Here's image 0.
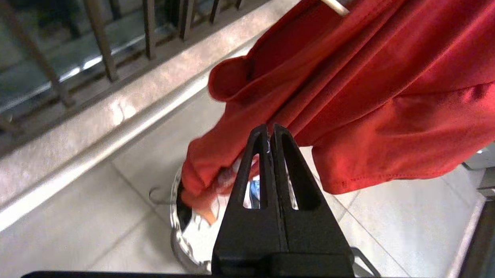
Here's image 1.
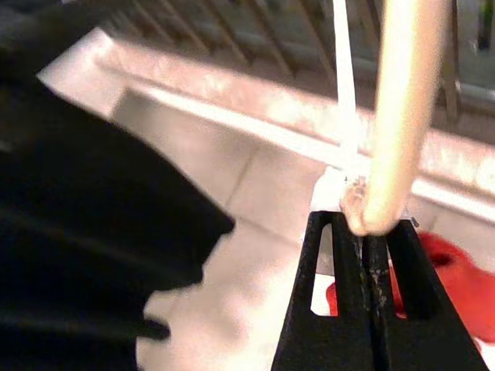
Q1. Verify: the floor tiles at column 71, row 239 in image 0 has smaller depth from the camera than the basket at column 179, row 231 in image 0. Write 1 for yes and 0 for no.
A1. 0

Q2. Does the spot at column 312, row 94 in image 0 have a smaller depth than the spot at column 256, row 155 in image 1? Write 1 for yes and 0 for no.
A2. 1

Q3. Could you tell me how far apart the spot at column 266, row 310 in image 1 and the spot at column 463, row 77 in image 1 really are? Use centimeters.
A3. about 82.1 centimeters

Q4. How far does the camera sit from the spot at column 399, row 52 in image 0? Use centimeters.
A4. about 17.2 centimeters

